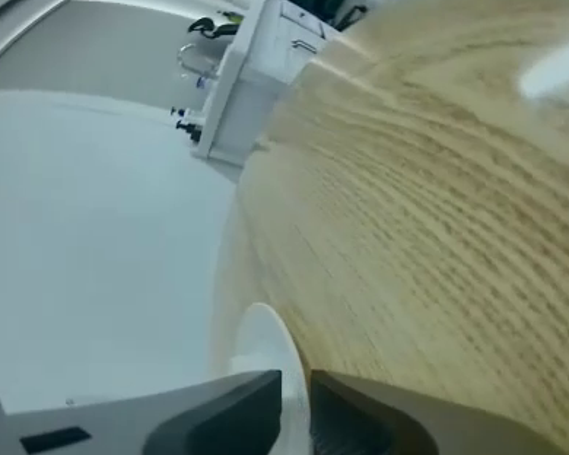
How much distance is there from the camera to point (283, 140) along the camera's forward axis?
21.3 cm

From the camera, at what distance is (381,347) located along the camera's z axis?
0.07 meters

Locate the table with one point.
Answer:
[517,234]

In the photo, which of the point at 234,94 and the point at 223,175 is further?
the point at 223,175

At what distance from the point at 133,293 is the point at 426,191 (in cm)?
82.5

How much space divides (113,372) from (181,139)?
93.1 cm

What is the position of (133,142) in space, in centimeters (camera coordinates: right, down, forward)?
(-61.5, -36.7, 81.0)

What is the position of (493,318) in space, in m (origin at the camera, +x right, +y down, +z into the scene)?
(0.053, 0.021, 0.039)

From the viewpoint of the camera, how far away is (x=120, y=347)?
0.55 m

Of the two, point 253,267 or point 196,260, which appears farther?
point 196,260

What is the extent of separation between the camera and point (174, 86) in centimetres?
115.2

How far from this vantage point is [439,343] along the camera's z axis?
5.0cm

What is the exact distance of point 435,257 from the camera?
2.36 inches

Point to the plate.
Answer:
[293, 426]

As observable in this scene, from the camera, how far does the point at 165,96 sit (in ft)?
3.62

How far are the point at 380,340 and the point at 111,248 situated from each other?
2.804 feet

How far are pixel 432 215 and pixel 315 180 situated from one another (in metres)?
0.08

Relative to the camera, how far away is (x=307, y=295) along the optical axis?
12.8cm

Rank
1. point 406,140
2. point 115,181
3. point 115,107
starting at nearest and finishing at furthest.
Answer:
point 406,140 < point 115,181 < point 115,107
